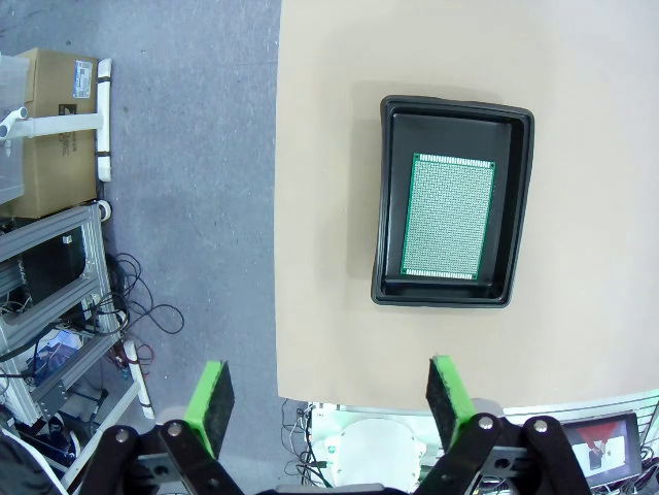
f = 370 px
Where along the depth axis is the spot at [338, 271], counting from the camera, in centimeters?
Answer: about 37.6cm
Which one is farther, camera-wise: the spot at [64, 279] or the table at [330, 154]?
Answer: the spot at [64, 279]
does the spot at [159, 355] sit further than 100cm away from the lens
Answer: yes
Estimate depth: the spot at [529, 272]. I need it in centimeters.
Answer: about 35.5cm
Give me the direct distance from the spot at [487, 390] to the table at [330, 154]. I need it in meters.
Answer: about 0.334m
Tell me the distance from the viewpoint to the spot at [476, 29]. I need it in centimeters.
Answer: about 28.4cm
